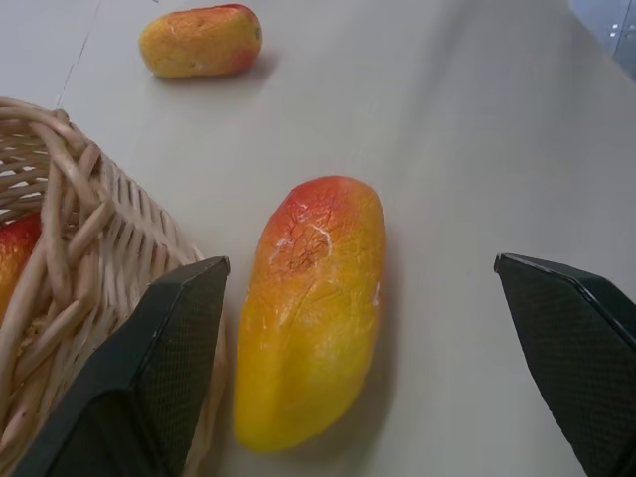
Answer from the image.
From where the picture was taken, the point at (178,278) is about 8.0 cm away.
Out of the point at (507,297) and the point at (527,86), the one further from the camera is the point at (527,86).
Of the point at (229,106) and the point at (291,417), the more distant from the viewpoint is the point at (229,106).
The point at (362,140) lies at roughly 24.6 cm from the camera.
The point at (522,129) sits 22.4 cm from the camera.
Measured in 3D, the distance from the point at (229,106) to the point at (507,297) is 25.1 cm.
